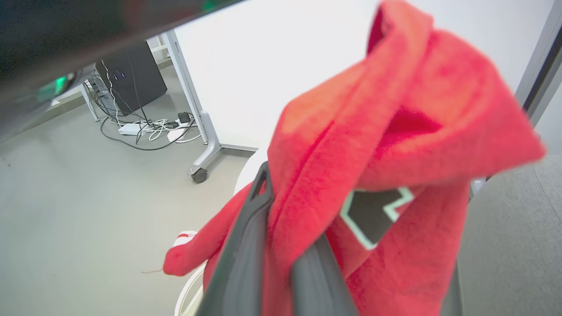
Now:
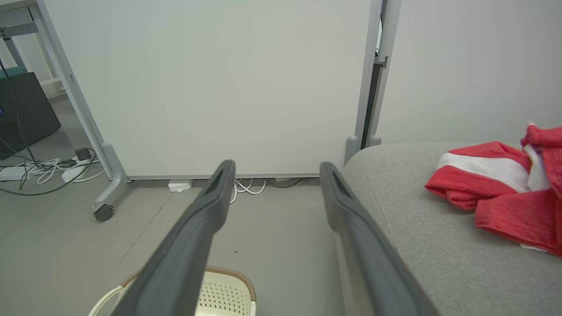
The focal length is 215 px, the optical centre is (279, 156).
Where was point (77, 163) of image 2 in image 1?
[179, 125]
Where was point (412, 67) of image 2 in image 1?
out of view
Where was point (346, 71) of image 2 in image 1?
[509, 35]
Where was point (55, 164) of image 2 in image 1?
[162, 124]
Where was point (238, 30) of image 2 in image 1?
out of view
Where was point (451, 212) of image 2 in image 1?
out of view
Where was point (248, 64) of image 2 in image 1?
[364, 25]
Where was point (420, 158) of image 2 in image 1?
out of view
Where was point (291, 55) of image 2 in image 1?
[428, 11]
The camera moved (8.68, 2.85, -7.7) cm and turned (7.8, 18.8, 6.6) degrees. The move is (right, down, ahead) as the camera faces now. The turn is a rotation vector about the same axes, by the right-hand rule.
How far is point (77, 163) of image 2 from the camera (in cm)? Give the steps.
Same point in image 1: (179, 125)
Lens distortion: too large to triangulate
Depth by eye ≈ 115.0 cm
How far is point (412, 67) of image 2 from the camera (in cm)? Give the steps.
Same point in image 1: out of view, so can't triangulate
Depth by eye ≈ 63.0 cm
